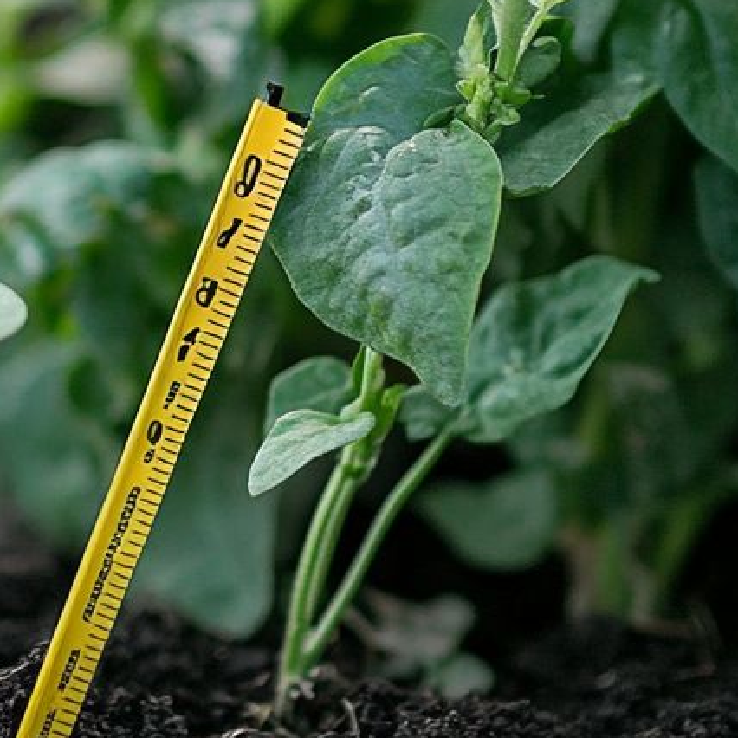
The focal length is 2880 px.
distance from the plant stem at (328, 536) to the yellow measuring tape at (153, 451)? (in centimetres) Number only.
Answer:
5.7
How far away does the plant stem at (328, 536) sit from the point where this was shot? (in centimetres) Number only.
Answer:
62.8
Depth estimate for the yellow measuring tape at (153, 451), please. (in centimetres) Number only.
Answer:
59.2
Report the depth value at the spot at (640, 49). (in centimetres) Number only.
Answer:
60.4
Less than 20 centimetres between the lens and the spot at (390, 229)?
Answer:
no
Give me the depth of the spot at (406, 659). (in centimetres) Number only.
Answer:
68.3
